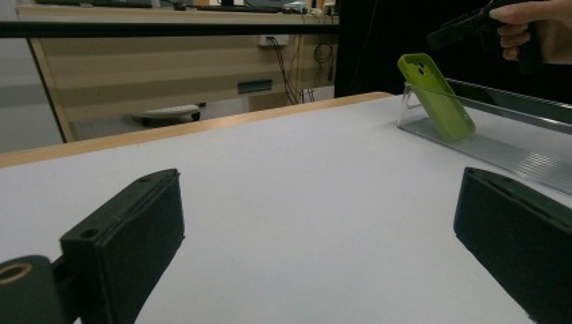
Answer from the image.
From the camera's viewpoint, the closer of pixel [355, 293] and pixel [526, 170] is pixel [355, 293].
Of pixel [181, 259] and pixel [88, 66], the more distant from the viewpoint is pixel [88, 66].
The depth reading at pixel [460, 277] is 8 inches.
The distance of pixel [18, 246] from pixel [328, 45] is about 68 inches.
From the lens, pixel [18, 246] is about 9 inches away.
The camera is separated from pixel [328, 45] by 67 inches.
